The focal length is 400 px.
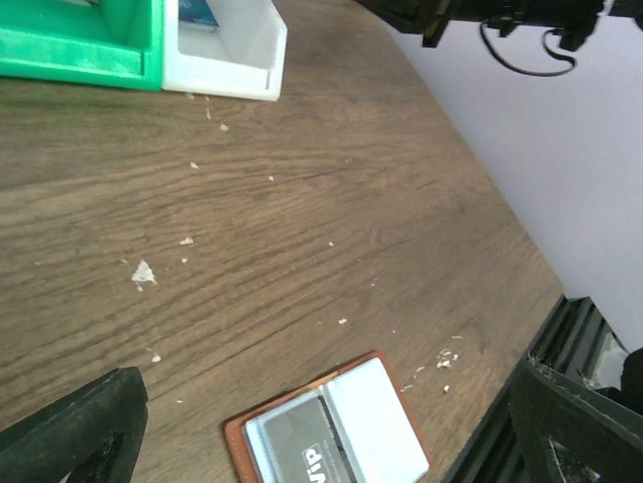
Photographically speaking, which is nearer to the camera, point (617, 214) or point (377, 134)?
point (377, 134)

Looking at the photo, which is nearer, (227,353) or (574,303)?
(227,353)

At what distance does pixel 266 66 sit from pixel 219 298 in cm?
23.8

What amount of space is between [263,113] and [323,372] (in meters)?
0.27

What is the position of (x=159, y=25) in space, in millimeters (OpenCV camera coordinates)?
(-123, -165, 302)

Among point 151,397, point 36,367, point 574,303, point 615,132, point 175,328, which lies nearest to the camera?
point 36,367

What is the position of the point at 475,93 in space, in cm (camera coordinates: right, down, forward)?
(28.6, -27.4, 72.6)

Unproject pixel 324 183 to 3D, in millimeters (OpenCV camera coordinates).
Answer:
(3, -62, 427)

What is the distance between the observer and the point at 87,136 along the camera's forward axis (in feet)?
0.97

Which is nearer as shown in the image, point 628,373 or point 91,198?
point 91,198

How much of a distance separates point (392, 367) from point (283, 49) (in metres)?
0.32

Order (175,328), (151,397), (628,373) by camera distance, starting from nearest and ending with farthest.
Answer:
1. (151,397)
2. (175,328)
3. (628,373)

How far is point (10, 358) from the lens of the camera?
0.21 m

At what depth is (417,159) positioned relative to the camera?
1.881 ft

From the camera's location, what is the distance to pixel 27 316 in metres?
0.22

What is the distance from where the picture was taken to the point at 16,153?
26.2 centimetres

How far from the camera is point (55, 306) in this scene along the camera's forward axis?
23.2 centimetres

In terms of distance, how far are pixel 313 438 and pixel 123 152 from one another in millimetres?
256

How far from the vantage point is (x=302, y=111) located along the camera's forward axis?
46.7 cm

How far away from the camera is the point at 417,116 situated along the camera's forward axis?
0.64m

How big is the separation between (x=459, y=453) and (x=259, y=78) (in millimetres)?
399

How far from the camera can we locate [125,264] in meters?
0.27

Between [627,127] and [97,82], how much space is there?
27.69 inches
